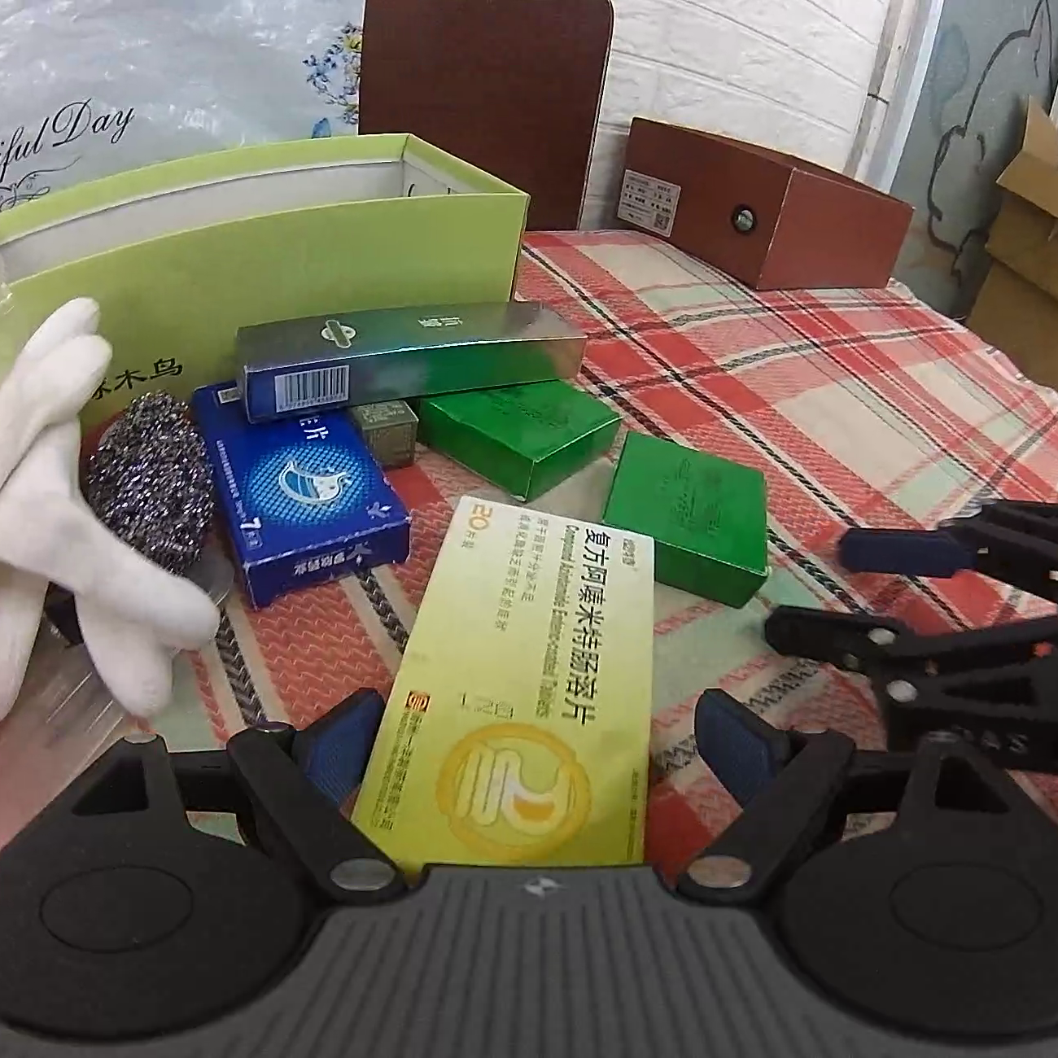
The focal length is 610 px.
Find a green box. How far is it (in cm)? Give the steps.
Location: (687, 513)
Endpoints: (608, 494), (766, 544)
Size in pixels = sqrt((766 - 608)**2 + (544 - 494)**2) = 166 px
True size ~ 6.0 cm
Distance from the camera = focal length * true size / size in pixels = 610 * 6.0 / 166 = 22.0 cm
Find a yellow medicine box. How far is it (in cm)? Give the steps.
Location: (524, 692)
Endpoints: (394, 681), (651, 698)
Size in pixels = sqrt((651 - 394)**2 + (698 - 681)**2) = 258 px
True size ~ 6.3 cm
Distance from the camera = focal length * true size / size in pixels = 610 * 6.3 / 258 = 14.9 cm
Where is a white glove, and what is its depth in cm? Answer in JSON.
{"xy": [36, 497], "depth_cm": 10.8}
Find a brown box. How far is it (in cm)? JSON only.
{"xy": [776, 208], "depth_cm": 38.1}
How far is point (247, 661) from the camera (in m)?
0.160
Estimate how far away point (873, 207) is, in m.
0.443
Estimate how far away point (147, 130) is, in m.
0.246
